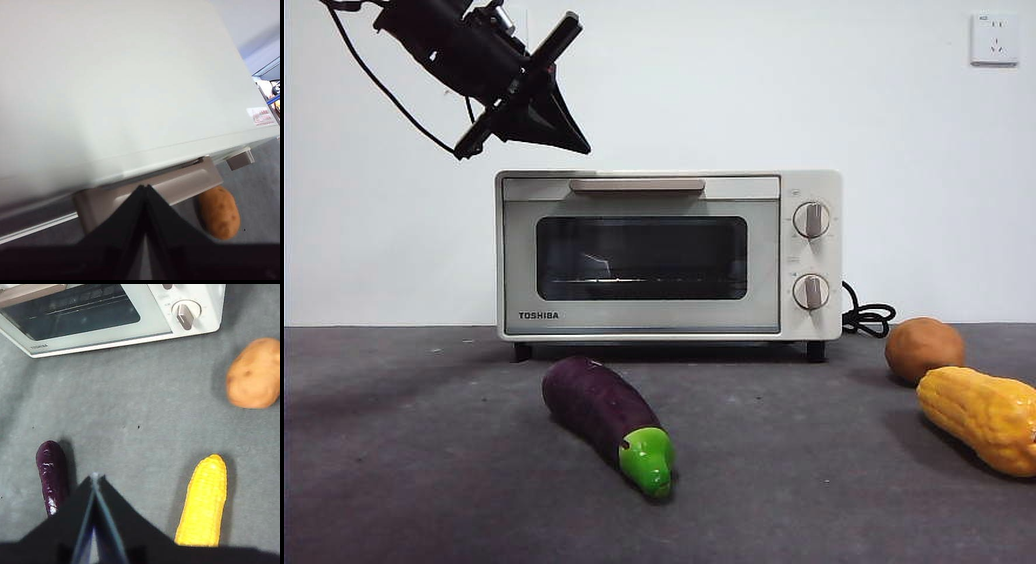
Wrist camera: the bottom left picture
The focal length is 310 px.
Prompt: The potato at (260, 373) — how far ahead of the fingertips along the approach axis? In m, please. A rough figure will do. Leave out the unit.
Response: 0.23

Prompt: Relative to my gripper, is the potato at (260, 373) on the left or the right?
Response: right

